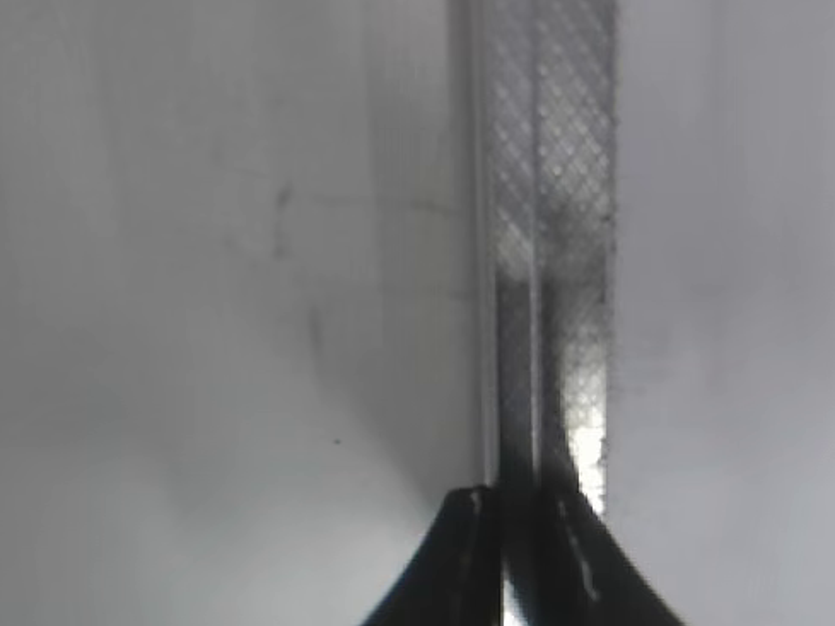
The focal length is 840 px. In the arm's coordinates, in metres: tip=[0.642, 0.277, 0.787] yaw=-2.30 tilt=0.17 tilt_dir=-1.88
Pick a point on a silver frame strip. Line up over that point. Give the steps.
Silver frame strip: pixel (547, 205)
Going straight down, the gripper lands at: (498, 536)
Gap right in the image ≈ 0.005 m
Gap up in the image ≈ 0.049 m
Image right, in the arm's axes = (cos(yaw), sin(yaw)) = (cos(-2.30), sin(-2.30)) = (-0.666, -0.746)
Image up, in the arm's axes = (-sin(yaw), cos(yaw)) = (0.746, -0.666)
Move = gap right * image right + gap up * image up = 0.005 * (-0.666, -0.746) + 0.049 * (0.746, -0.666) = (0.033, -0.036) m
Target = tip + move = (0.642, 0.277) + (0.033, -0.036) = (0.675, 0.241) m
Length of the move = sqrt(0.033^2 + (-0.036)^2) = 0.049 m
Already lined up (within 0.02 m)? 0.049 >= 0.02, so no
